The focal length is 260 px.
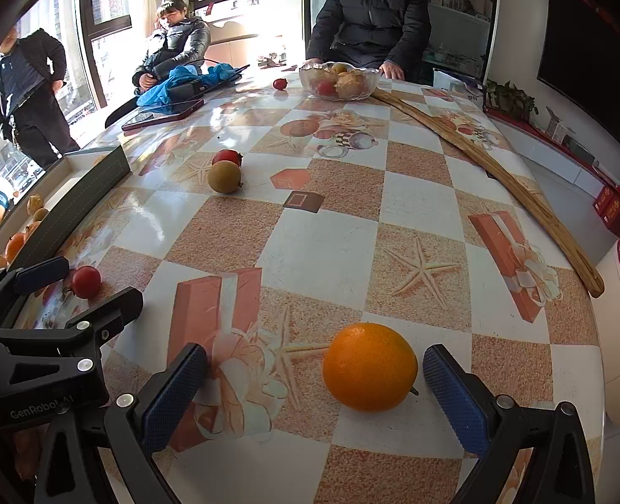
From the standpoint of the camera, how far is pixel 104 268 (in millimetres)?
145

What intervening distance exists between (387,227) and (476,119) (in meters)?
0.334

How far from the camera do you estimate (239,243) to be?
155mm

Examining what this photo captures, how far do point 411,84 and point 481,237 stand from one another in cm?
46.3

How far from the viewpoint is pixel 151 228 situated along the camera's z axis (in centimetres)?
16.8

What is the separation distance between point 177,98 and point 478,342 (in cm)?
55.8

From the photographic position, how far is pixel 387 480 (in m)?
0.071

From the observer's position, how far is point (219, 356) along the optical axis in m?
0.110

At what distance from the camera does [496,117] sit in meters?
1.239

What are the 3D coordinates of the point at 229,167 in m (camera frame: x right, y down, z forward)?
(-0.058, -0.062, 0.174)

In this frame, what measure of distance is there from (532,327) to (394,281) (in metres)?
0.097

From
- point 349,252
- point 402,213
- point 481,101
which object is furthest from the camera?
point 481,101

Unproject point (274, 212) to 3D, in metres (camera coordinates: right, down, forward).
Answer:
(-0.023, -0.026, 0.172)

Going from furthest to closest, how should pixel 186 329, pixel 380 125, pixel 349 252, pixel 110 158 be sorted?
pixel 380 125 > pixel 110 158 > pixel 349 252 > pixel 186 329

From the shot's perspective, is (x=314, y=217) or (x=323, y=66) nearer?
(x=314, y=217)

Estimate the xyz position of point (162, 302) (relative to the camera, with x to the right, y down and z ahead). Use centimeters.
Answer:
(-8.4, 2.7, 12.8)

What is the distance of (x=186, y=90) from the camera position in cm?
38.1

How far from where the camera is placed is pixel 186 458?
7.7 cm

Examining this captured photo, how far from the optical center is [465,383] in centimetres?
7.0

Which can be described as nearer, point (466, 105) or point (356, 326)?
point (356, 326)

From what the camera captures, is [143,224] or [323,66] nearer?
[143,224]

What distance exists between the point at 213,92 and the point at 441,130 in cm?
42.0

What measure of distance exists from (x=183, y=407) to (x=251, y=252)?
3.75 inches
